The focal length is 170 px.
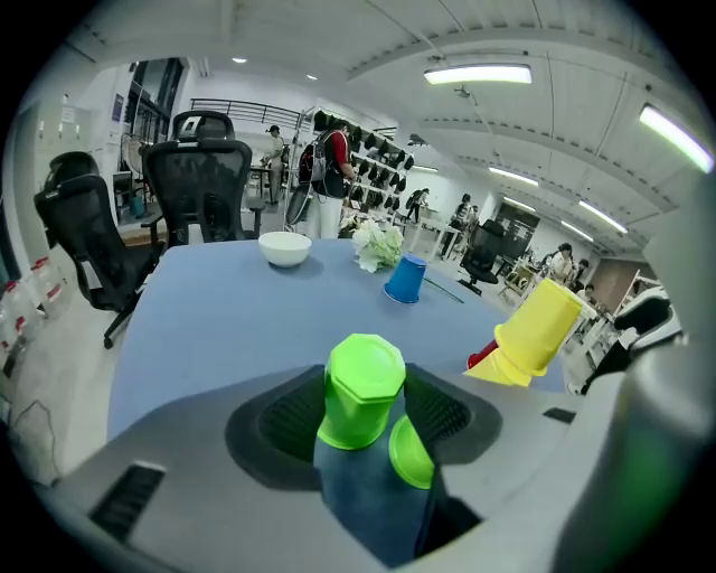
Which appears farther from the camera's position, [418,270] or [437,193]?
[437,193]

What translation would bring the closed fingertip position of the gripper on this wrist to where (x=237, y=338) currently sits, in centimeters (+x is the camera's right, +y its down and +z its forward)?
(-14.9, 0.8, 5.1)

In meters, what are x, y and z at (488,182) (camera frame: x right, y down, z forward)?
(3.747, -3.034, 3.891)

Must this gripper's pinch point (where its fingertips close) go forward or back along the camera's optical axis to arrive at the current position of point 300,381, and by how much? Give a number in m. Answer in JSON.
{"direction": "back", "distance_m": 0.025}

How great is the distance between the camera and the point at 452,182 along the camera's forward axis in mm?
4446

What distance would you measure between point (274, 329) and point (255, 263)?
0.176 m

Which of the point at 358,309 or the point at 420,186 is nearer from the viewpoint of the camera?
the point at 358,309

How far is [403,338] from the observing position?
0.233 m

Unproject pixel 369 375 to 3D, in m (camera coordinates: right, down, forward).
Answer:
(0.005, 0.060, 0.103)

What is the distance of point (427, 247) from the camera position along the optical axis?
12.632 ft

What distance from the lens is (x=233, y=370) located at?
0.130 metres

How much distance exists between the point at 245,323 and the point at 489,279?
258.7 centimetres

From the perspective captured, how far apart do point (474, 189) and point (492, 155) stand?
145.9 centimetres

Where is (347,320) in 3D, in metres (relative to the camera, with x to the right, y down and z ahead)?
(-0.022, 0.052, 0.236)

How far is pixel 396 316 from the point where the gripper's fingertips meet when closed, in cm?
17.0

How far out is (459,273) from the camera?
9.724 feet

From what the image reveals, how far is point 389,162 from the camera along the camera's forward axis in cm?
255.9

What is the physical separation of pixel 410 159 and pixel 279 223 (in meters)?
2.650

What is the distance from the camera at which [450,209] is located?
4649mm

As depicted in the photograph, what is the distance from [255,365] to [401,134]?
4.320 m

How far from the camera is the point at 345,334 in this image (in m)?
0.214

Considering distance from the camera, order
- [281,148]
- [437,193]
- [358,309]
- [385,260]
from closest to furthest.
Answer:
[358,309] < [385,260] < [281,148] < [437,193]

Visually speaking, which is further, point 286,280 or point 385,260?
point 385,260

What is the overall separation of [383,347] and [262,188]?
4.338 metres

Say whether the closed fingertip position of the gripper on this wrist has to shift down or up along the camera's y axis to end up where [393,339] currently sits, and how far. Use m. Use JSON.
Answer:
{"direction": "down", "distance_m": 0.024}

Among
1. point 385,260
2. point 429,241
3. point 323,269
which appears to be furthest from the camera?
point 429,241

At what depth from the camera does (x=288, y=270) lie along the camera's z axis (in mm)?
306
